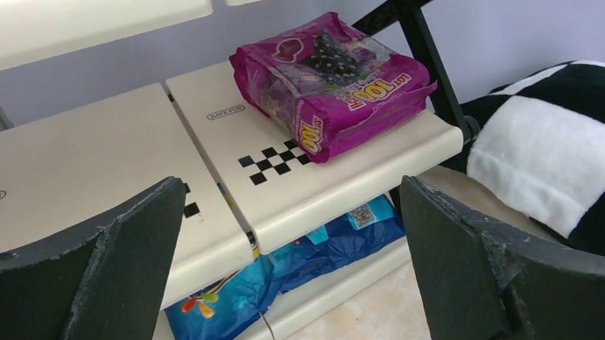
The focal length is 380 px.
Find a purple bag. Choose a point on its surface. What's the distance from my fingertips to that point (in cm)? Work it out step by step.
Where the fingertips would meet: pixel (291, 187), depth ~ 14.9 cm
Purple bag: pixel (326, 86), depth ~ 34.6 cm
Forward = object depth - fingertip depth = 34.6 - 14.9 = 19.7 cm
Right of the fingertips ~ 3.1 cm
Down from the fingertips ~ -6.7 cm
Straight-line distance = sqrt(forward**2 + right**2 + down**2) = sqrt(19.7**2 + 3.1**2 + (-6.7)**2) = 21.0 cm
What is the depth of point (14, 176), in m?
0.341
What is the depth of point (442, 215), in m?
0.108
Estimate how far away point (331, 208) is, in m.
0.321
